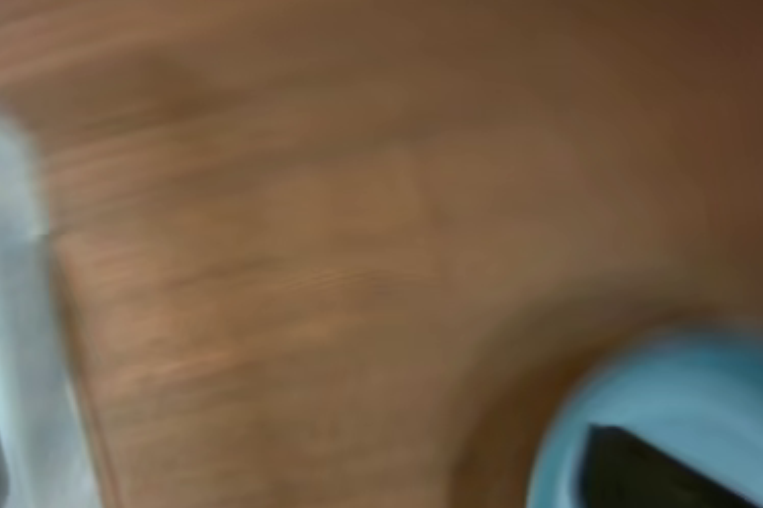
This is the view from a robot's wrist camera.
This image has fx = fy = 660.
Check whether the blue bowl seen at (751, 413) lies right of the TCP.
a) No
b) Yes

b)

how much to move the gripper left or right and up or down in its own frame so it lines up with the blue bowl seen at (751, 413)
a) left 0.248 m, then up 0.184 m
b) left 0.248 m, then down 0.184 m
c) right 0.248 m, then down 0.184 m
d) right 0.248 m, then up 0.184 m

c)

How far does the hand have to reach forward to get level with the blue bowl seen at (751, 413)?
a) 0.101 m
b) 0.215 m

b)

